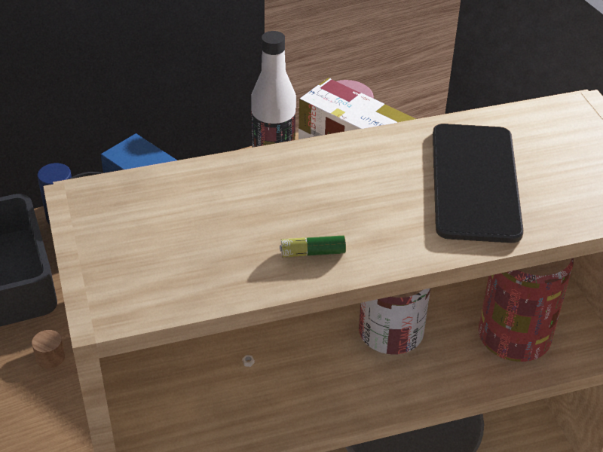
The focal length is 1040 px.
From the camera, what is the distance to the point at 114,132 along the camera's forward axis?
177.6cm

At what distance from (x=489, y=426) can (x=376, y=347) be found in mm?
252

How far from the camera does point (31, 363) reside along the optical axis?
123.6 centimetres

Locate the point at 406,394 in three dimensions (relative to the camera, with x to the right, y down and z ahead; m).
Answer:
(0.096, 0.154, 0.955)

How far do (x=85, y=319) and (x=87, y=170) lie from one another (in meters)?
1.073

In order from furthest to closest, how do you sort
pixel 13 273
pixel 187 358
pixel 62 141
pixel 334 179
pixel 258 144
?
1. pixel 62 141
2. pixel 258 144
3. pixel 13 273
4. pixel 187 358
5. pixel 334 179

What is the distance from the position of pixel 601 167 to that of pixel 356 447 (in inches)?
16.15

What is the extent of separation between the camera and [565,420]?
1.145m

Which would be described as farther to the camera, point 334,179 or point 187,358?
point 187,358

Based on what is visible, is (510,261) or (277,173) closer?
(510,261)

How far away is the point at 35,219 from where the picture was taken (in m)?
1.329

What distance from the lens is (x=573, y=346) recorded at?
0.999 m

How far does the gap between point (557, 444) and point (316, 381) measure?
0.336 meters

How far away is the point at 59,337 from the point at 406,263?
56.4 centimetres

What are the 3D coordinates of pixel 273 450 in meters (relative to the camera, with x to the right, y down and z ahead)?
(-0.025, 0.196, 0.908)

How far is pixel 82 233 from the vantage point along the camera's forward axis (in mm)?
830

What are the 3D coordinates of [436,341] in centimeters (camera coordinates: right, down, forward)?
(12.9, 11.1, 100.1)

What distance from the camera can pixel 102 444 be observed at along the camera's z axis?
2.714 ft

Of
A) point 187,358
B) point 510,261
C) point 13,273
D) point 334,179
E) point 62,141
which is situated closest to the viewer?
point 510,261

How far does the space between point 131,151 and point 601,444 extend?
2.297 ft

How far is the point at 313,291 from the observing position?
2.585 feet

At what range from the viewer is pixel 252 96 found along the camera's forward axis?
1392mm

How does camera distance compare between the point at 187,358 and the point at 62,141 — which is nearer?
the point at 187,358
